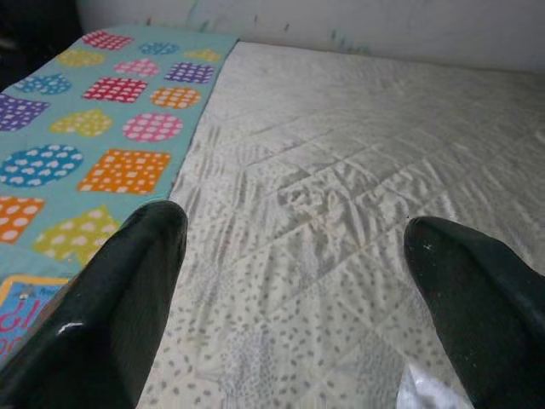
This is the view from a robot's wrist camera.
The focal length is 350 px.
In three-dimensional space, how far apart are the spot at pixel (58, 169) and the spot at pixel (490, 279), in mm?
Roughly 687 mm in a straight line.

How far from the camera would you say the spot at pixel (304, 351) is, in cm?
Roughly 39 cm from the viewpoint.

